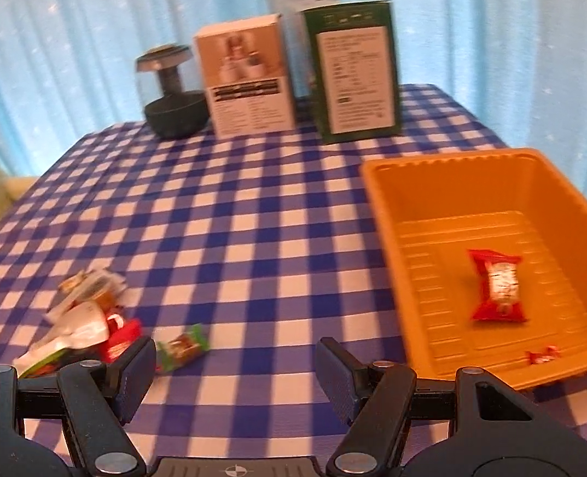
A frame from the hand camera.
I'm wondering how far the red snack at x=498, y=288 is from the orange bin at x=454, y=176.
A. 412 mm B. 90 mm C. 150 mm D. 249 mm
C
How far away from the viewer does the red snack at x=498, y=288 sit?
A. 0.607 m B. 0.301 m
B
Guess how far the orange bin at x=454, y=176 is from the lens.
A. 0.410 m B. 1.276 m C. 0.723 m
A
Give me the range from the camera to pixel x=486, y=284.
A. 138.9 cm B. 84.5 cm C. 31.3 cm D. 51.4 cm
C
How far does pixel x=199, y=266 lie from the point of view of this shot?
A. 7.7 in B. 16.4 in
B
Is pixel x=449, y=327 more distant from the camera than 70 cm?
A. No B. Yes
A
